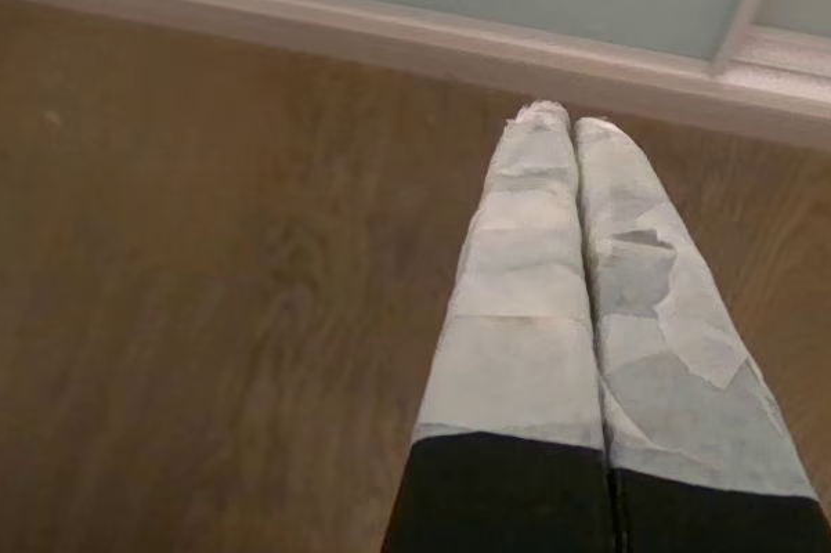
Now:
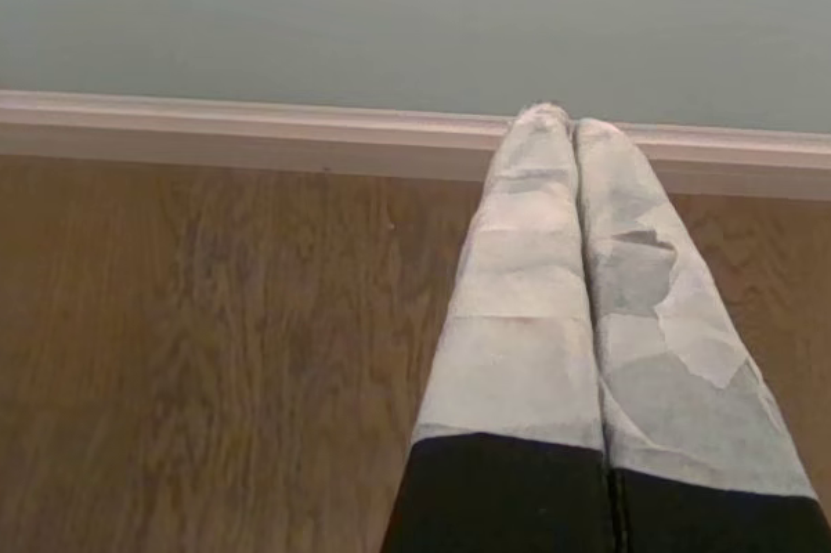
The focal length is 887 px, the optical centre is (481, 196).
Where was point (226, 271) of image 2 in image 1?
[343, 163]
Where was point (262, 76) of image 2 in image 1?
out of view
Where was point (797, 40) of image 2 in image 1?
out of view
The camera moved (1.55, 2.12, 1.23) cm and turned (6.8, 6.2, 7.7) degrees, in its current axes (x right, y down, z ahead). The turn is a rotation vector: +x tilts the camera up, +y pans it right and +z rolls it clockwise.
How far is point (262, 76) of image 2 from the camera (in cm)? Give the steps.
In image 1: out of view, so can't triangulate
Depth by eye ≈ 73.0 cm
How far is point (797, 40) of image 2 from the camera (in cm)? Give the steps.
In image 1: out of view, so can't triangulate
Depth by eye ≈ 64.0 cm
